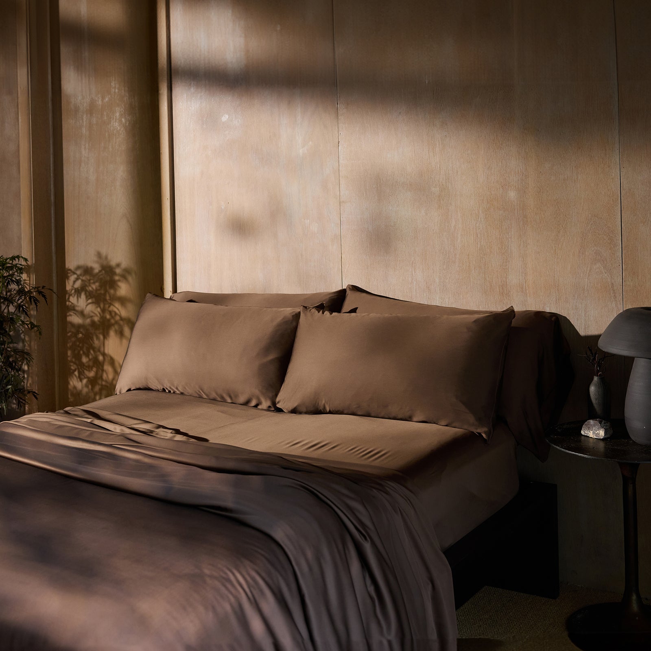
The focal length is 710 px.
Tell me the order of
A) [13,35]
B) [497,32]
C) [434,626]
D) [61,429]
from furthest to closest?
1. [13,35]
2. [497,32]
3. [61,429]
4. [434,626]

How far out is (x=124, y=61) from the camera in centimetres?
391

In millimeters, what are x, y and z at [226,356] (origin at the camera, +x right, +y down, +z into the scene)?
(-417, 129, 2977)

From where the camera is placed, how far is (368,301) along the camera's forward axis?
9.96 feet

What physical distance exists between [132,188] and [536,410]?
2572 millimetres

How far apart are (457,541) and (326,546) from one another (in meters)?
0.69

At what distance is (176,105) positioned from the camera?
3.92 meters

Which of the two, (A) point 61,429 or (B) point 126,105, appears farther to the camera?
(B) point 126,105

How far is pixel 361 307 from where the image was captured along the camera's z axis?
303 centimetres

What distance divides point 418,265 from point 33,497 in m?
1.88

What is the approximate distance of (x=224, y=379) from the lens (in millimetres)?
2953

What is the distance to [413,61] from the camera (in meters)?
3.10

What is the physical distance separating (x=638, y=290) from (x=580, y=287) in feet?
0.69

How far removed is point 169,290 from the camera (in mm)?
4031

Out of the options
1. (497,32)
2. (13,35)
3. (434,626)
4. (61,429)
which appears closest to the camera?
(434,626)

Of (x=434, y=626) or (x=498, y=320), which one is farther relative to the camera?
(x=498, y=320)

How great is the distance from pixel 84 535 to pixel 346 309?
67.9 inches

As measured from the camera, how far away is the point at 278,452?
2203 millimetres

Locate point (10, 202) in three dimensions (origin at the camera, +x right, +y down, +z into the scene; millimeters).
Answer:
(-1589, -623, 3564)

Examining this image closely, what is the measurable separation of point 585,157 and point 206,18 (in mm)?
2172

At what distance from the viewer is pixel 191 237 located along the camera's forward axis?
3900 mm

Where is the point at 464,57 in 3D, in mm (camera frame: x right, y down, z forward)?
(583, -1123, 2959)
